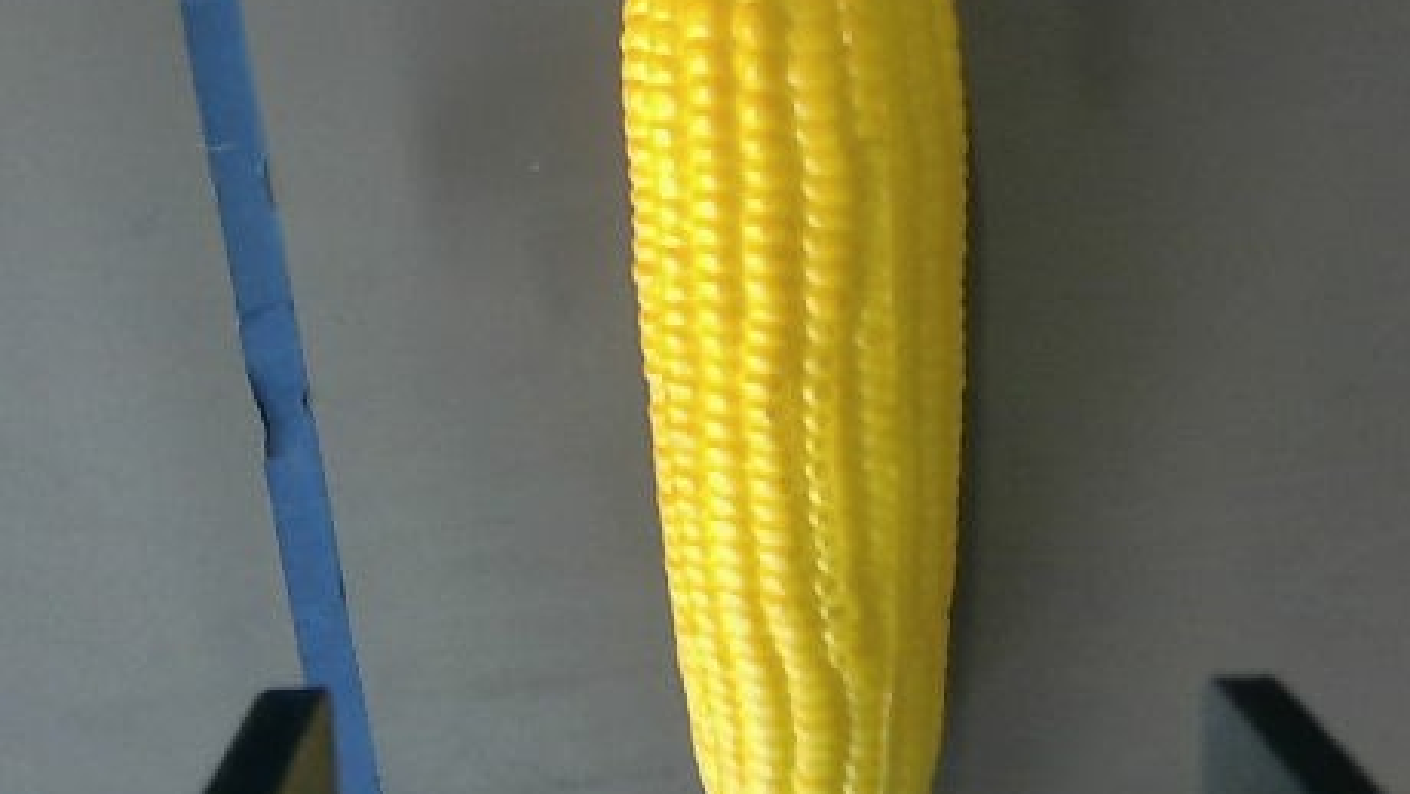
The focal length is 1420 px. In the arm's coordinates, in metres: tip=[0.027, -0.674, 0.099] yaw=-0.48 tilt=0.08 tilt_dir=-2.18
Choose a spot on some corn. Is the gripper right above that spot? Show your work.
Corn: at (792, 19)
Spot straight below the gripper: (732, 526)
Error right in the picture ≈ 0.008 m
Error up in the picture ≈ 0.075 m
Picture right, in the arm's axes = (cos(yaw), sin(yaw)) = (cos(-0.48), sin(-0.48)) = (0.887, -0.462)
Picture up, in the arm's axes = (-sin(yaw), cos(yaw)) = (0.462, 0.887)
Move = error right * picture right + error up * picture up = 0.008 * (0.887, -0.462) + 0.075 * (0.462, 0.887) = (0.042, 0.063) m
New position = tip + move = (0.027, -0.674) + (0.042, 0.063) = (0.069, -0.611) m
Length of the move = sqrt(0.042^2 + 0.063^2) = 0.076 m
Lined up (within 0.02 m)? 0.076 >= 0.02, so no
